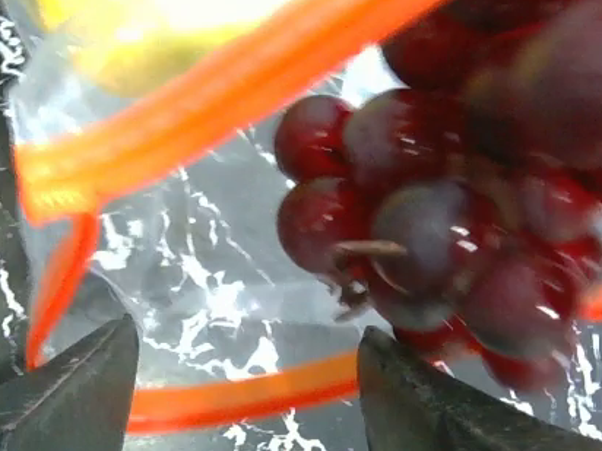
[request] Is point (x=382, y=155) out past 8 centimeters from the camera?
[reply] Yes
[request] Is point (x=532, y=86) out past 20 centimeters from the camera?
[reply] No
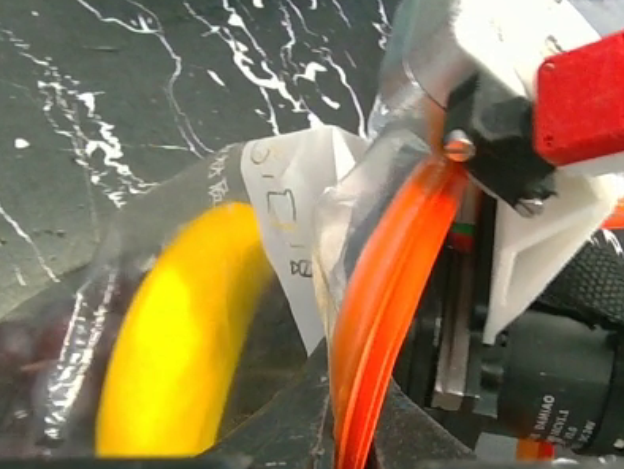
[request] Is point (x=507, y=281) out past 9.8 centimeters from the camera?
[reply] Yes
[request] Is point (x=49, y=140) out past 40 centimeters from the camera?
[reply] No
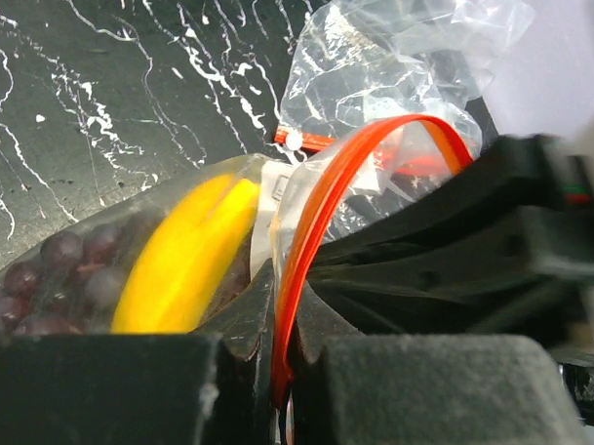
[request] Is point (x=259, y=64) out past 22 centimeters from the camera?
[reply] Yes
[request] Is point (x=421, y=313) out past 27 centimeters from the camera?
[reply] No
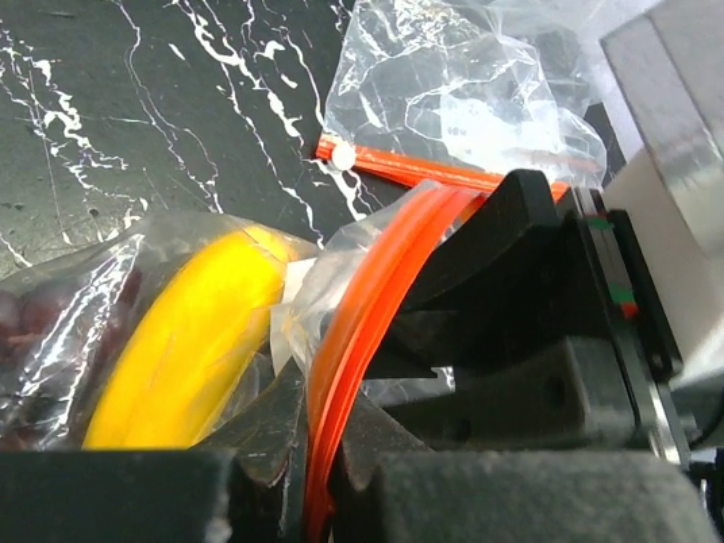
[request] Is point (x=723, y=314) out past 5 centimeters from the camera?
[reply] Yes
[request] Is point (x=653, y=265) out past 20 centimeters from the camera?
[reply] No
